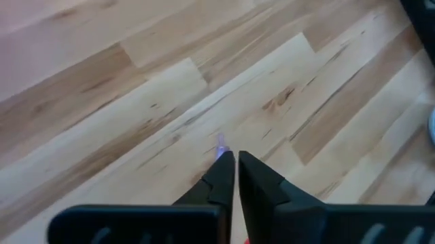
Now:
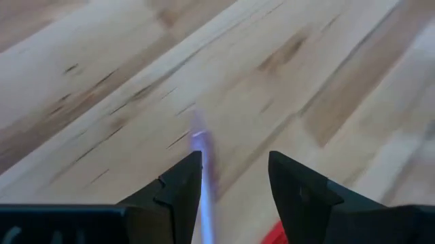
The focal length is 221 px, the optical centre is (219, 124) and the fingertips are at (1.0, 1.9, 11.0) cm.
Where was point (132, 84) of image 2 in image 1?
[186, 115]
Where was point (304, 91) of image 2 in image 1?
[293, 124]
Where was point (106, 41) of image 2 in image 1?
[173, 90]
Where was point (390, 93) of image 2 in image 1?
[360, 127]
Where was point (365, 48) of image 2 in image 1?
[338, 96]
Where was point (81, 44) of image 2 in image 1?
[160, 92]
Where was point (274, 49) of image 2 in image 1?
[273, 96]
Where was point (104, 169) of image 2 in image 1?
[166, 164]
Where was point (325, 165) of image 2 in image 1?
[306, 178]
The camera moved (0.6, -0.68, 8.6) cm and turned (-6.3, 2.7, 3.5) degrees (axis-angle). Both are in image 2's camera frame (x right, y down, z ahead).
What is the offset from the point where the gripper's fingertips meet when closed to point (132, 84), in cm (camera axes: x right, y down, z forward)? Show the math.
Same point in image 1: (186, 115)
Lens distortion: small
Without the rotation = (186, 115) rotated by (6.3, -2.7, -3.5) degrees = (174, 93)
Parallax in x = 174 − 132 = 42 px
Pixels from centre = 174 − 219 = -45 px
Depth = (focal length × move right − pixels from centre × move ahead) ÷ parallax = (221 × 0.6 − (-45) × 8.6) ÷ 42 = (132.6 − (-387)) ÷ 42 = 519.6 ÷ 42 = 12.4 cm
Right of the camera = (x − centre x) × depth ÷ focal length = (132 − 219) × 12.4 ÷ 221 = -4.9 cm
Down from the camera = (y − centre y) × depth ÷ focal length = (84 − 124) × 12.4 ÷ 221 = -2.2 cm
From the fingertips = (right, down, depth) − fingertips = (-4.9, -2.2, 12.4) − (1.0, 1.9, 11.0) = (-5.9, -4.1, 1.4) cm
Is that point where the fingertips would close? no
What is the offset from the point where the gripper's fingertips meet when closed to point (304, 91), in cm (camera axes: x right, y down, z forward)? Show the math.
Same point in image 1: (293, 124)
Lens distortion: small
Without the rotation = (293, 124) rotated by (6.3, -2.7, -3.5) degrees = (281, 96)
Parallax in x = 281 − 304 = -23 px
Pixels from centre = 281 − 219 = 62 px
Depth = (focal length × move right − pixels from centre × move ahead) ÷ parallax = (221 × 0.6 − 62 × 8.6) ÷ (-23) = (132.6 − 533.2) ÷ (-23) = -400.6 ÷ (-23) = 17.4 cm
Right of the camera = (x − centre x) × depth ÷ focal length = (304 − 219) × 17.4 ÷ 221 = 6.7 cm
Down from the camera = (y − centre y) × depth ÷ focal length = (91 − 124) × 17.4 ÷ 221 = -2.6 cm
From the fingertips = (right, down, depth) − fingertips = (6.7, -2.6, 17.4) − (1.0, 1.9, 11.0) = (5.7, -4.5, 6.4) cm
Is that point where the fingertips would close? no
